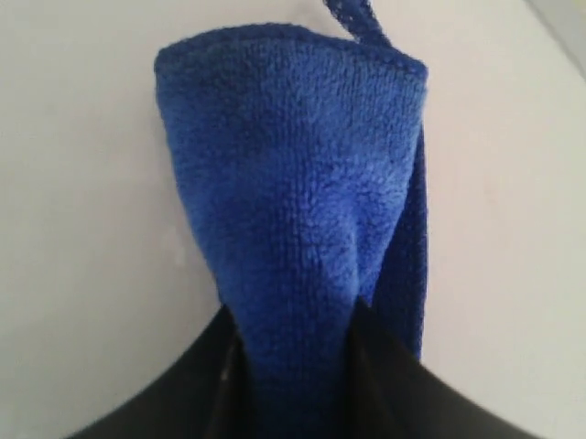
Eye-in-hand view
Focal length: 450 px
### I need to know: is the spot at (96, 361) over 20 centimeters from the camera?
Nope.

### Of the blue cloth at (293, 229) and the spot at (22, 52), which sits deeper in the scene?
The spot at (22, 52) is deeper.

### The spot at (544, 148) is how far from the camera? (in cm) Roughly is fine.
That's 18 centimeters.

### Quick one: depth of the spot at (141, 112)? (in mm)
Looks like 133 millimeters.

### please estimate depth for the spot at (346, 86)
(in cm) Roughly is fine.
About 10 centimeters from the camera.

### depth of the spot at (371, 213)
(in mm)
Looks like 106 millimeters.

